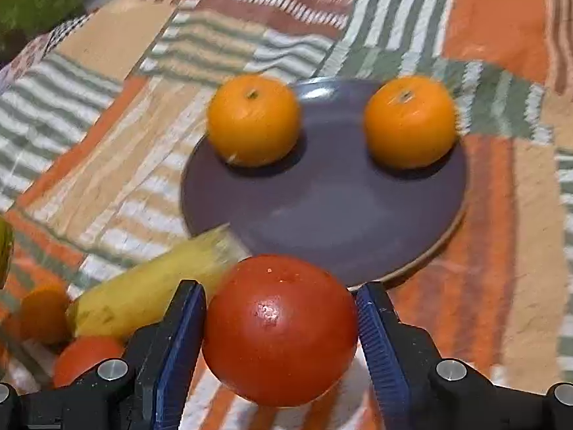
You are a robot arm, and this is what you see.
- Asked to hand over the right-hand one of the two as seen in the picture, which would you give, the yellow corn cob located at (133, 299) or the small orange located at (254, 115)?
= the small orange
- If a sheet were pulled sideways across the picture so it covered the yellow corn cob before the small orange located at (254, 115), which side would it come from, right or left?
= left
